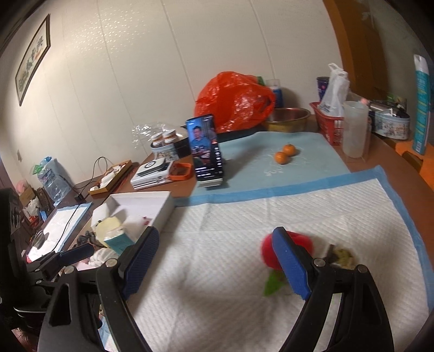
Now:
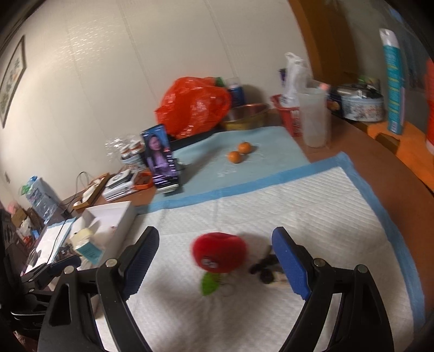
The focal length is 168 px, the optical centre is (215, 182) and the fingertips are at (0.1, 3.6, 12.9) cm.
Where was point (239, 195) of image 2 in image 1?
[290, 195]
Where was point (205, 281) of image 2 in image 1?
[270, 279]
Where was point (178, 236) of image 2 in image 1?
[229, 233]
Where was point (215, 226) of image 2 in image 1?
[270, 225]
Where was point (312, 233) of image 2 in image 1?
[359, 236]
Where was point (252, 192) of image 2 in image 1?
[303, 194]
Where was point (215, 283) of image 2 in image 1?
[278, 282]
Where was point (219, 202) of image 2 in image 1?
[270, 200]
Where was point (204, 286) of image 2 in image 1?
[268, 285]
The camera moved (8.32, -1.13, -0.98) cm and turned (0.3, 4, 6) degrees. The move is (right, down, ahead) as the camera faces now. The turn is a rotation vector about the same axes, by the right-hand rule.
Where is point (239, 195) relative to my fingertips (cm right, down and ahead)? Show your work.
In image 1: (290, 195)
Lens distortion: too large to triangulate
Depth by eye ≈ 33.1 cm
Right of the camera ≈ 4.7 cm
Down from the camera ≈ 2.4 cm
Offset = (right, down, depth) − fingertips = (4.7, 2.4, 33.1) − (0.1, 3.6, 12.9) = (4.6, -1.2, 20.2) cm
Between the fingers? no
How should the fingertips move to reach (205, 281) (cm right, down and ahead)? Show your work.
In image 1: (270, 279)
Lens distortion: too large to triangulate
Depth by eye ≈ 19.2 cm
Right of the camera ≈ -1.3 cm
Down from the camera ≈ 12.9 cm
Offset = (right, down, depth) − fingertips = (-1.3, 12.9, 19.2) − (0.1, 3.6, 12.9) = (-1.4, 9.3, 6.3) cm
Between the fingers? no
